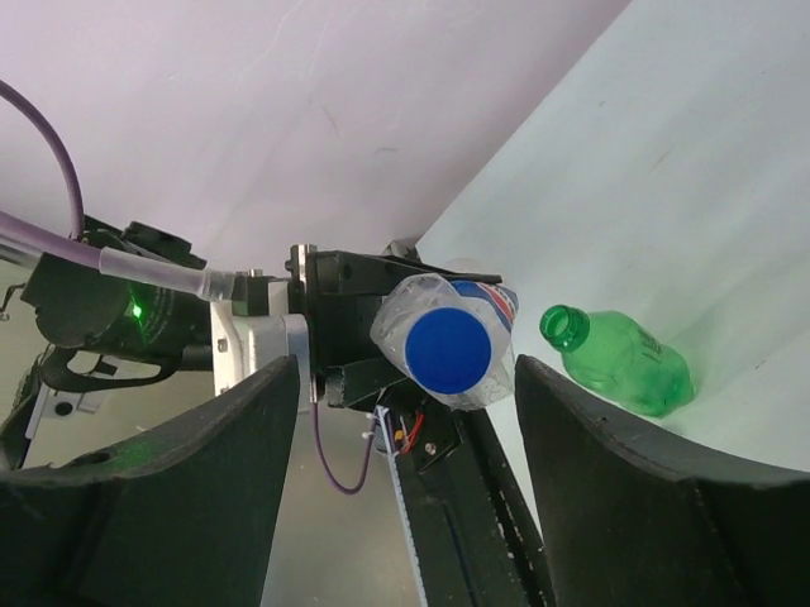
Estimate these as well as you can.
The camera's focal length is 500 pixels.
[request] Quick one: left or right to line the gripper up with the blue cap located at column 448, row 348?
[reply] Right
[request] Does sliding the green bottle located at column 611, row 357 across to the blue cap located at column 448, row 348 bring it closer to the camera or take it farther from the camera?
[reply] Closer
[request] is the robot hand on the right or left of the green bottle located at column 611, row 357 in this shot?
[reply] Left
